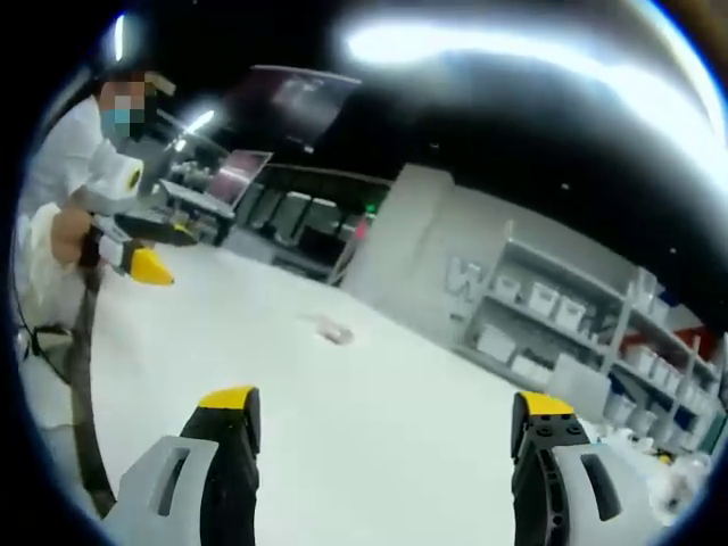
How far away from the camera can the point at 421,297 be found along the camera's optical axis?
9.440 feet

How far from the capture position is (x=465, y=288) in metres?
2.724

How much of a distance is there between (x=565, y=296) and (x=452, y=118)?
233.2cm

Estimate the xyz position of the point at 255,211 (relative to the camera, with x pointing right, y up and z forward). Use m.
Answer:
(-2.487, 1.452, 4.207)

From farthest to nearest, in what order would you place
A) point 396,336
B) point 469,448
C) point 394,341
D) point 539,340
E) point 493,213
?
point 493,213 → point 539,340 → point 396,336 → point 394,341 → point 469,448

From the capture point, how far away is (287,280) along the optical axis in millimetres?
884

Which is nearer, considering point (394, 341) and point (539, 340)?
point (394, 341)

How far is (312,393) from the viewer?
0.869ft

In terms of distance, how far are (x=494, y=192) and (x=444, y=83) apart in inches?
65.08

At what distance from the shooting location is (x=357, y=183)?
3778 mm

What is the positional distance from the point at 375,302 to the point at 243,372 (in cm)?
266.2

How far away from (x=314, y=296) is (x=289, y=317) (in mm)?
372

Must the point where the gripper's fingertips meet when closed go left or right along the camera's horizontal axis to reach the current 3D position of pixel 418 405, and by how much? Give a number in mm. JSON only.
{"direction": "right", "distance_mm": 53}

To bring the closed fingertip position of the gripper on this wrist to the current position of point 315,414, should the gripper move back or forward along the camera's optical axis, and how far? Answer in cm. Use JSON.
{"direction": "forward", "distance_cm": 9.9}

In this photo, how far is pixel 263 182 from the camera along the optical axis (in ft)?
13.996

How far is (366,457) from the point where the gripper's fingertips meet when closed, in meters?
0.133

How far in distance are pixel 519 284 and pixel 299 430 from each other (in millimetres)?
2361

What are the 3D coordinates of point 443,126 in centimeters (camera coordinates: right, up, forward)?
(72.1, 179.5, 227.1)

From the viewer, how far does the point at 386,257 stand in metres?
2.942

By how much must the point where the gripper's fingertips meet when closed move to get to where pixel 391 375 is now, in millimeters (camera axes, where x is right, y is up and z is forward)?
(13, -129, 330)

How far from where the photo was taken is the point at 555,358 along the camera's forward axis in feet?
7.023

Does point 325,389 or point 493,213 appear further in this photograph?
point 493,213

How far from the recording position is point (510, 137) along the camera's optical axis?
1.872 m

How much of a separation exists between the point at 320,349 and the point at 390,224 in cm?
275.1

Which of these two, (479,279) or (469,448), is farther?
(479,279)

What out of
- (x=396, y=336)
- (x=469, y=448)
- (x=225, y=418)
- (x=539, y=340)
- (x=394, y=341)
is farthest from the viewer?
(x=539, y=340)

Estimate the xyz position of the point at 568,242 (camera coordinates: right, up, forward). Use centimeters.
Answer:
(237.3, 51.5, 233.3)
